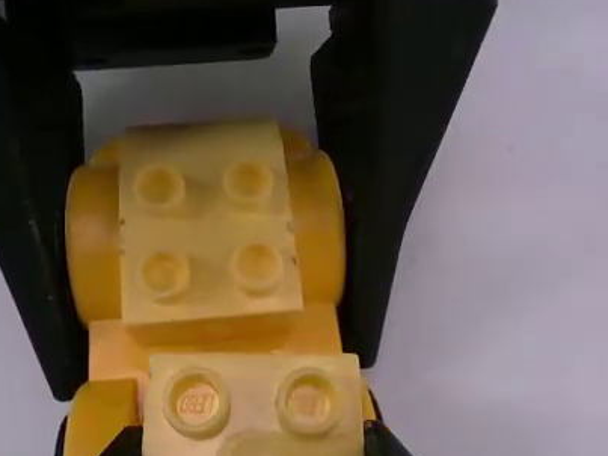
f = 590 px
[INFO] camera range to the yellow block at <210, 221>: 11 cm
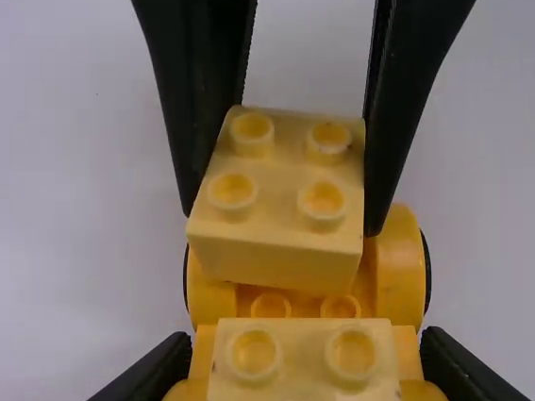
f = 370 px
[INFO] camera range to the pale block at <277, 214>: 7 cm
